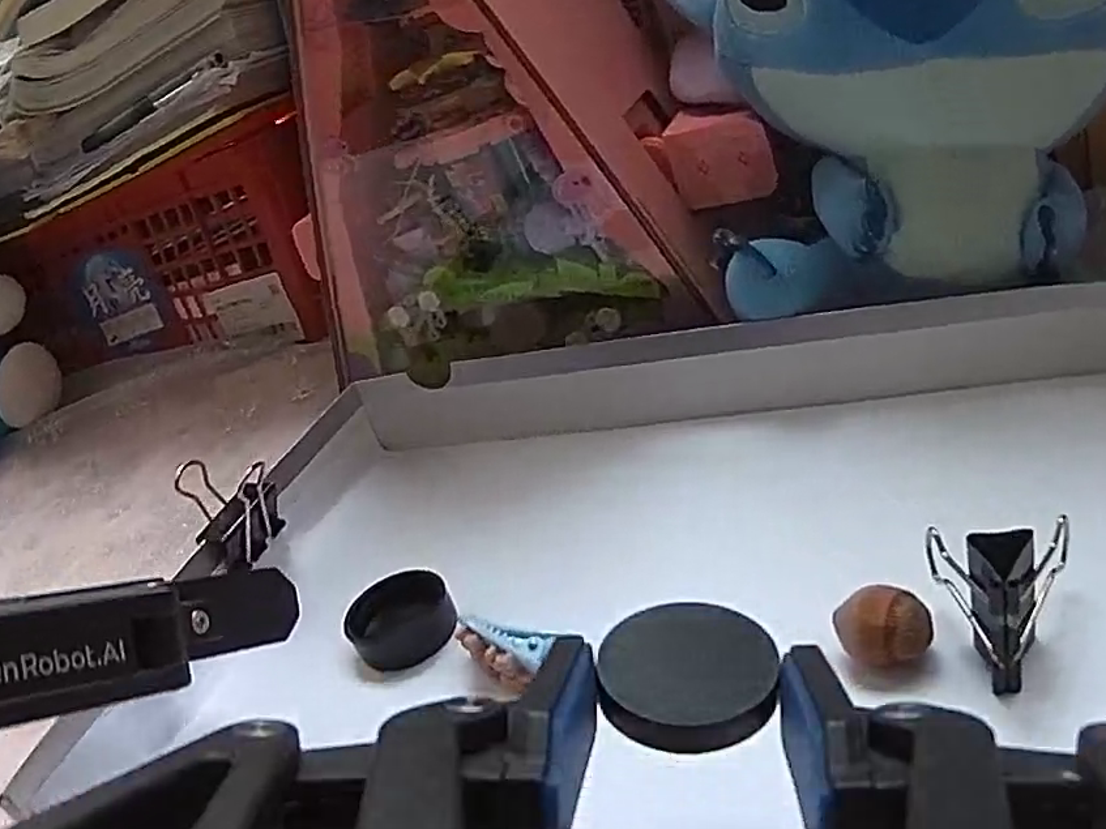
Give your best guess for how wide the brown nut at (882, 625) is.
Approximately 2.4 cm
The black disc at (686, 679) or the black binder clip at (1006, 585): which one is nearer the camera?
The black disc
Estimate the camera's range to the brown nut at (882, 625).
Approximately 21.9 cm
